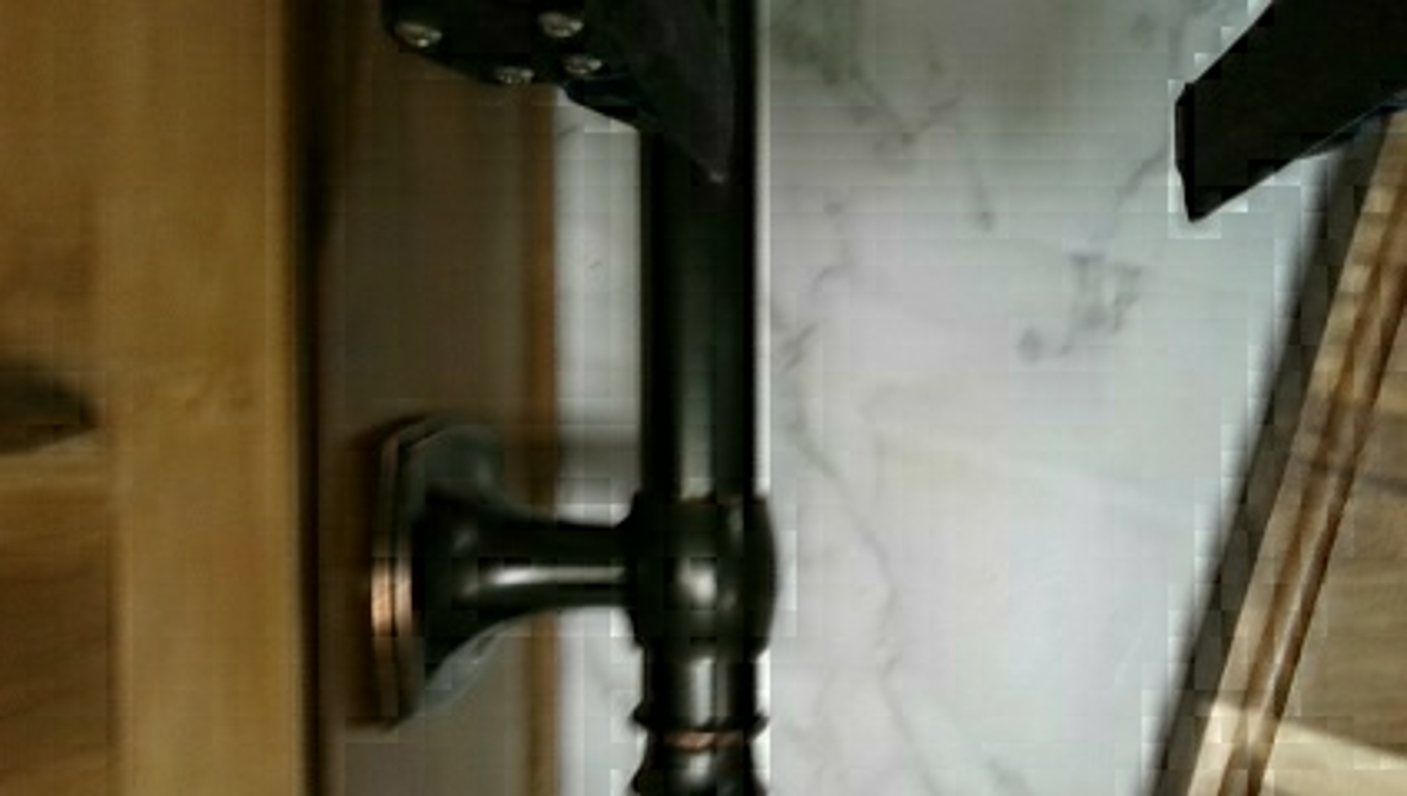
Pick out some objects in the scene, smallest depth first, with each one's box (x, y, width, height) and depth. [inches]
- wooden cabinet: [0, 0, 309, 796]; 5.4 in
- dark bronze bar handle: [372, 0, 405, 796]; 6.8 in
- wooden cabinet: [1165, 119, 242, 677]; 8.8 in

